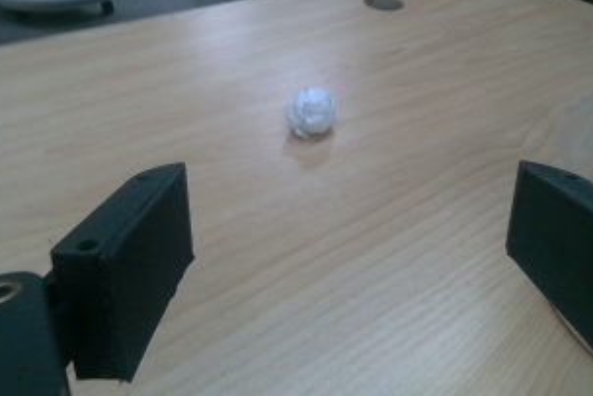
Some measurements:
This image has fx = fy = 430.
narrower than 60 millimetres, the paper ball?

Yes.

